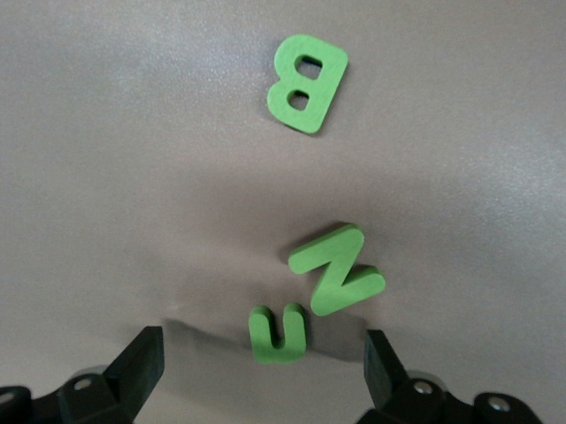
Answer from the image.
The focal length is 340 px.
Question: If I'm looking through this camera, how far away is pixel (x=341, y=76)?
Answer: I'd estimate 120 millimeters.

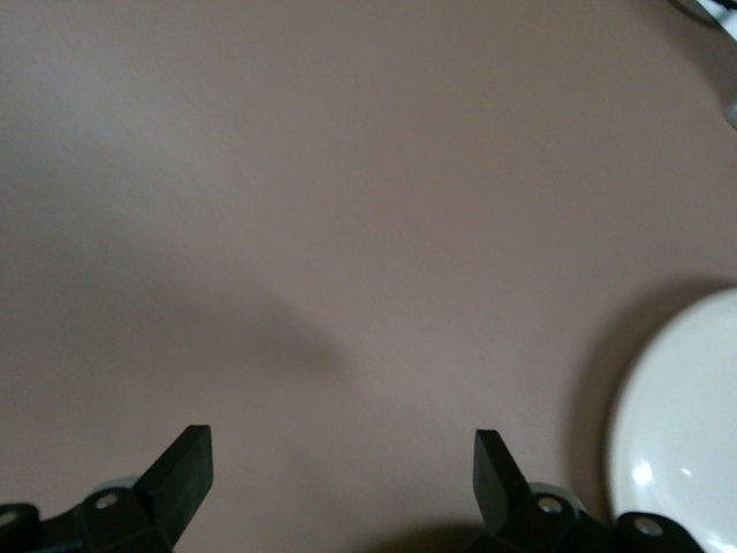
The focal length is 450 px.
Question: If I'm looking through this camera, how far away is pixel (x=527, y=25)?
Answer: I'd estimate 266 millimeters.

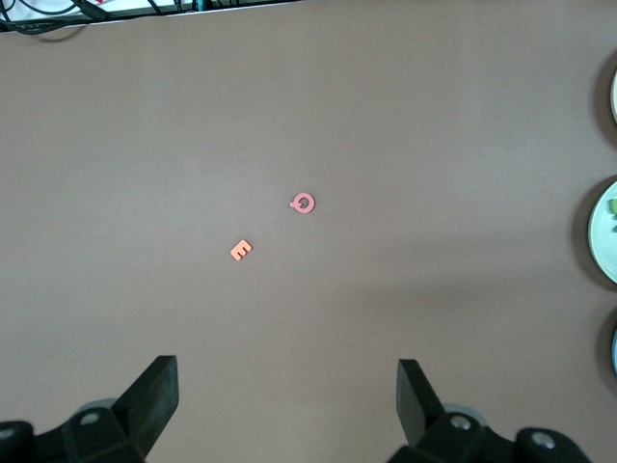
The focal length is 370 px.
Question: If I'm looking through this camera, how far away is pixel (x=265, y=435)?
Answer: I'd estimate 634 millimeters.

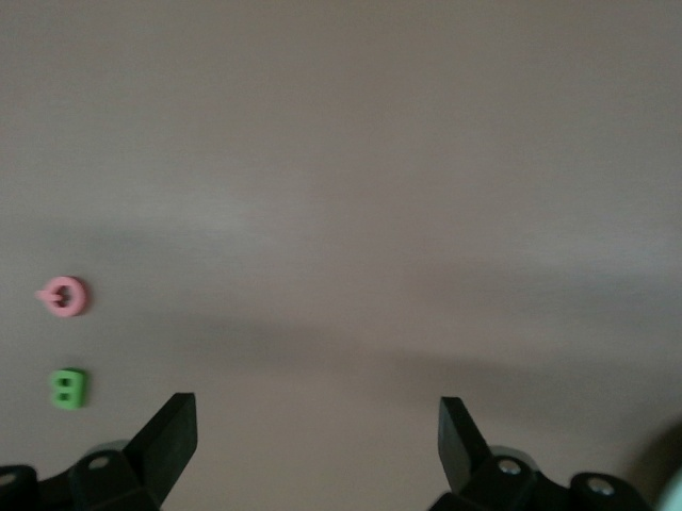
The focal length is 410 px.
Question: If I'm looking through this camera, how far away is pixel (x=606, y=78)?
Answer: I'd estimate 285 millimeters.

